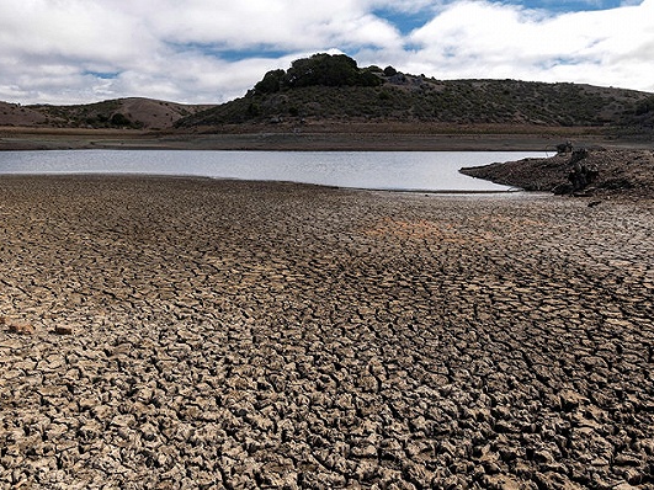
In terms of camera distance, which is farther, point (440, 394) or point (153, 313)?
point (153, 313)

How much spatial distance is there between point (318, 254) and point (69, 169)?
27685mm

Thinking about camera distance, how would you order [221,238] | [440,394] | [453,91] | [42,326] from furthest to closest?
1. [453,91]
2. [221,238]
3. [42,326]
4. [440,394]

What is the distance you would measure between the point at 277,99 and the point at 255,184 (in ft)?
173

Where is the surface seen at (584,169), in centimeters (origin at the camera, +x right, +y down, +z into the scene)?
(1047, -309, 2190)

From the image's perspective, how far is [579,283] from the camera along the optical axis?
8126 mm

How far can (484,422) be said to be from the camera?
4405mm

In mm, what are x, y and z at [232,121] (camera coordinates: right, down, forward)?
(-12876, -16772, 70392)

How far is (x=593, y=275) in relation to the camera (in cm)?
860

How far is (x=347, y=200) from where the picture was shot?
18260 millimetres

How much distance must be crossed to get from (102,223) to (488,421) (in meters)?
10.7

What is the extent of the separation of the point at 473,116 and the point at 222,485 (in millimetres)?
71949

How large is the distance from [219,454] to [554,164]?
26455mm

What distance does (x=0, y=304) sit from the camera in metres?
6.79

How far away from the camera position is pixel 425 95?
76.5 metres

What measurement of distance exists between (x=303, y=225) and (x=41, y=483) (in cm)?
967

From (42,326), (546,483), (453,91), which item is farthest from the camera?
(453,91)

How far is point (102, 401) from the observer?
4522 mm

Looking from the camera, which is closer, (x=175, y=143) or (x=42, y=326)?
(x=42, y=326)

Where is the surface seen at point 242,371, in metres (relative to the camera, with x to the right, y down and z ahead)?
(-0.85, 1.26, 5.18)

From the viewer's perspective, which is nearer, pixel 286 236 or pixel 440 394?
pixel 440 394

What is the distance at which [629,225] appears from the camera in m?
13.2

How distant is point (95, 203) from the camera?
51.9 feet
